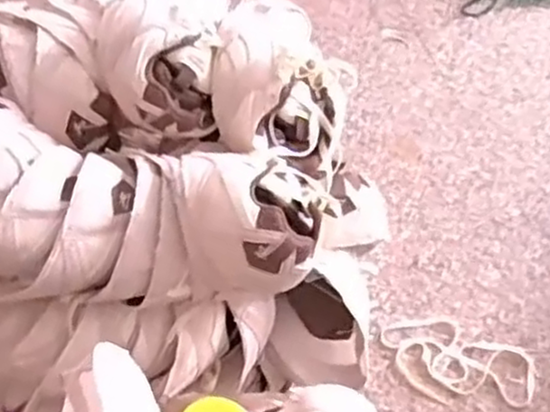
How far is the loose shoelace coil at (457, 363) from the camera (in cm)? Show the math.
Edges: (385, 348), (532, 357)
Physical size ≈ 21.4 cm
Size in pixels = √((532 − 385)² + (357 − 348)²) = 147 px
Focal length ≈ 710 px
Depth = focal length × physical size ÷ size in pixels = 710 × 21.4 ÷ 147 = 103.4 cm
